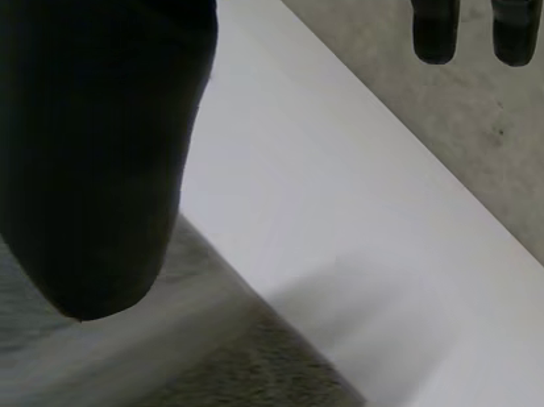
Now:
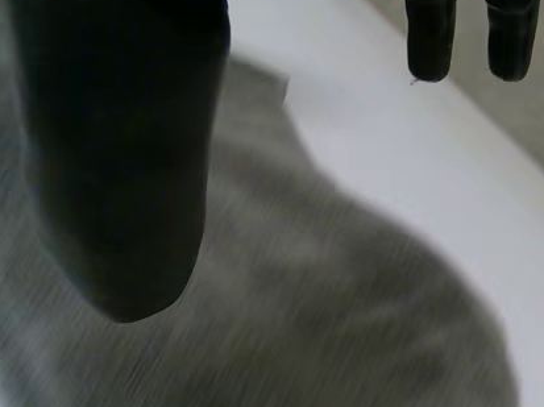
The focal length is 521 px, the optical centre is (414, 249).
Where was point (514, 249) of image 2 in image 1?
[243, 98]
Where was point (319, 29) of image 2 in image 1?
out of view
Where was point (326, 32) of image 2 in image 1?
out of view
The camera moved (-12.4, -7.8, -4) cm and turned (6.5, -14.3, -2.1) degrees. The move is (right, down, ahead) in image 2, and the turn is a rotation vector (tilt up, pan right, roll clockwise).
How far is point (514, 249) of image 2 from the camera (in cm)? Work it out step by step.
Match in image 1: (243, 98)
Lens distortion: small
Without the rotation = (243, 98) rotated by (-6.5, 14.3, 2.1) degrees = (385, 163)
Shift in x = 385 − 514 = -129 px
Pixels from centre = 385 − 414 = -29 px
Depth = (focal length × move right − pixels from centre × move ahead) / shift = (521 × (-12.4) − (-29) × (-4)) / (-129) = (-6460.4 − 116) / (-129) = -6576.4 / (-129) = 51.0 cm
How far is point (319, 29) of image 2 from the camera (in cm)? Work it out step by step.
Match in image 1: out of view, so can't triangulate
Estimated depth ≈ 64.2 cm
